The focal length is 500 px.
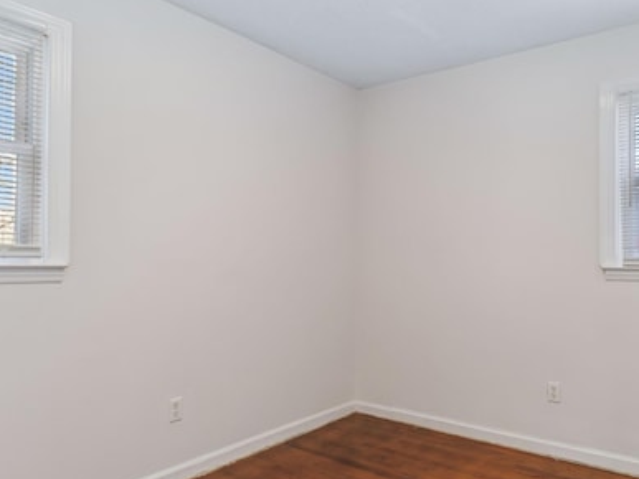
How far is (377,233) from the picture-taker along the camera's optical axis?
3.80 meters

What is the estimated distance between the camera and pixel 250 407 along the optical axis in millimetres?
3080

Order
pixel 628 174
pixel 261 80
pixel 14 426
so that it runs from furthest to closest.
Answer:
pixel 261 80
pixel 628 174
pixel 14 426

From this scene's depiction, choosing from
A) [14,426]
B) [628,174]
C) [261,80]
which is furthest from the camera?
[261,80]

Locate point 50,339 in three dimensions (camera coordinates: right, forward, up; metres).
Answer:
(-1.14, 2.26, -0.43)

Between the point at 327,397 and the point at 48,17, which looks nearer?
the point at 48,17

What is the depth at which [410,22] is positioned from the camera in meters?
2.79

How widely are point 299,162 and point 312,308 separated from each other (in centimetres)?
102

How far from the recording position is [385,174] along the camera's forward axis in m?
3.76

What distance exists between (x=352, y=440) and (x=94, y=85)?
98.8 inches

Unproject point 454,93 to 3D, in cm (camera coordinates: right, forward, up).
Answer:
(94, 339, 100)

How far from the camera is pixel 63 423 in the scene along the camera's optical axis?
2.28 m

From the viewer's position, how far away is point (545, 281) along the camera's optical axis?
293 cm

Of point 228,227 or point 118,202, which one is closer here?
point 118,202

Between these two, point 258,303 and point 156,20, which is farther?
point 258,303

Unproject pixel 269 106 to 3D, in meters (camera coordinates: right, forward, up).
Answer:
(-0.30, 3.26, 0.84)

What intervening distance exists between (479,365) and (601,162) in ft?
4.82

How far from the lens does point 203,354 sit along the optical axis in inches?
112

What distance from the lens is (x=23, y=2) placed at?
2228mm

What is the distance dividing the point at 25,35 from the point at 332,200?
2.06 metres

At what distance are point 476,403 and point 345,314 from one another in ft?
3.81

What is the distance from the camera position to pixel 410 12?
8.78ft

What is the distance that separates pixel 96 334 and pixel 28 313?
30 centimetres
